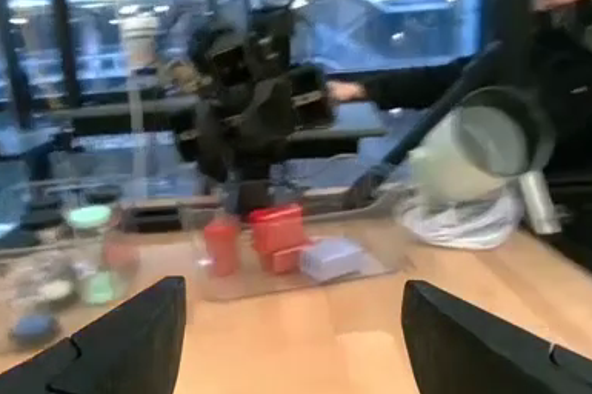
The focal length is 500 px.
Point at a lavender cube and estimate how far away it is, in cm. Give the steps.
Position in the image: (331, 259)
Opposite edges: (302, 267), (361, 249)
Apparent size = sqrt((361 - 302)**2 + (267 - 249)**2) = 62 px
True size ~ 7.3 cm
Depth = focal length * true size / apparent size = 500 * 7.3 / 62 = 58.9 cm
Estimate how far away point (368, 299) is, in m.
0.51
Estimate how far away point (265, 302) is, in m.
0.53
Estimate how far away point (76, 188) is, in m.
0.63
